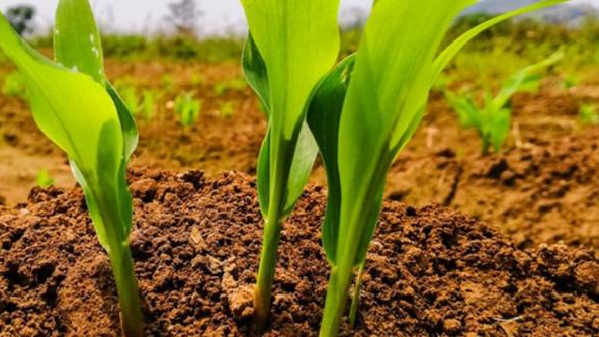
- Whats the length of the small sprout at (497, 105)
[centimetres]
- 20cm
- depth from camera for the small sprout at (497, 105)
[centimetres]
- 161cm
